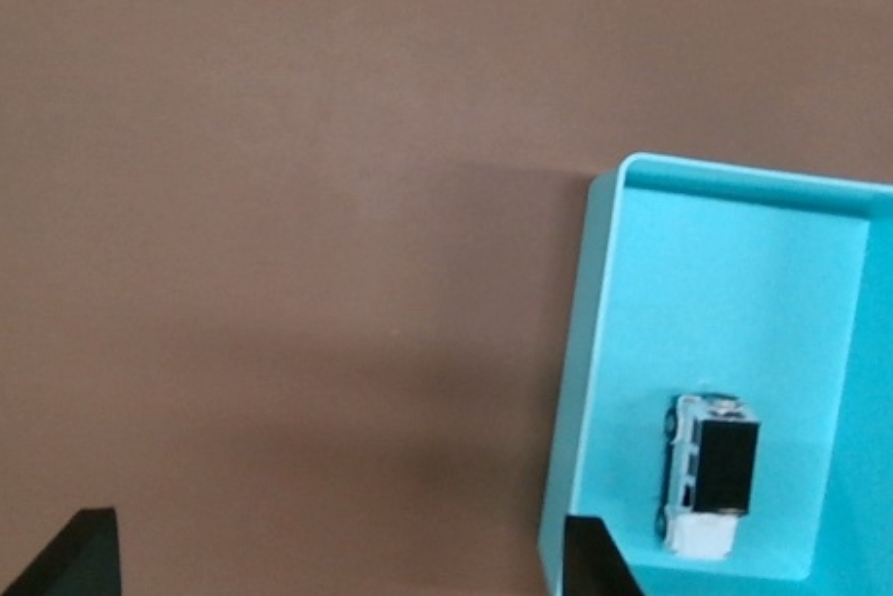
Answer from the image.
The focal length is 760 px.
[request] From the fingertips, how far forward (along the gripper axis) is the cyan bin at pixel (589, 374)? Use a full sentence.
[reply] In the pointing direction, the distance still to close between the jaws and the cyan bin at pixel (589, 374) is 324 mm.
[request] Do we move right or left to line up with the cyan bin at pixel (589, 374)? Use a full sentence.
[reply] To center on the cyan bin at pixel (589, 374), the arm must translate right.
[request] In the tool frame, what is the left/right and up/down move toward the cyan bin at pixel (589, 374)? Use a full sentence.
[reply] The alignment correction needed for the cyan bin at pixel (589, 374) in gripper coordinates is 139 mm right and 53 mm down.
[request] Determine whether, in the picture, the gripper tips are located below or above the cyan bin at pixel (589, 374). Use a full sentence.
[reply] The gripper tips appear below the cyan bin at pixel (589, 374) in the picture.
